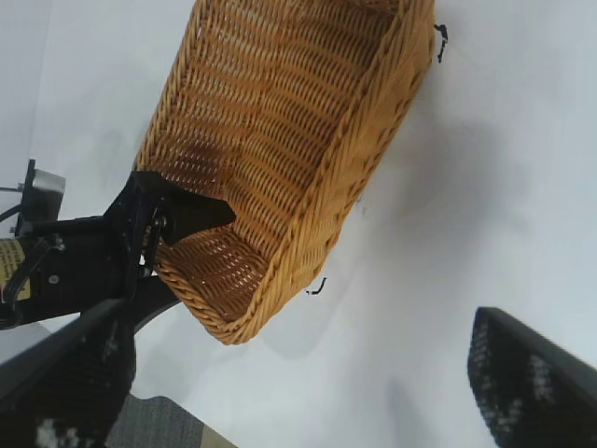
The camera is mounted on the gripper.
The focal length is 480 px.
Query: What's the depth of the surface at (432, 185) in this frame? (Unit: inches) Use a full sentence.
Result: Seen from the camera, the surface at (432, 185) lies at a depth of 13.1 inches.
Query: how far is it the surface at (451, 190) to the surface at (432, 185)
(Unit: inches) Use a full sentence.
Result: The distance of the surface at (451, 190) from the surface at (432, 185) is about 0.5 inches.
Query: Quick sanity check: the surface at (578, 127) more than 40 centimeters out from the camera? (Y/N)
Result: N
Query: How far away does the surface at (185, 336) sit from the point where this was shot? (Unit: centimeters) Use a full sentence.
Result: The camera is separated from the surface at (185, 336) by 48.5 centimeters.
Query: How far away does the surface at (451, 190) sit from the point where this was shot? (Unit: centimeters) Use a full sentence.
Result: The distance between the lens and the surface at (451, 190) is 32.4 centimeters.
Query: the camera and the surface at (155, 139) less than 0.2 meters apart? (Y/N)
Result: N
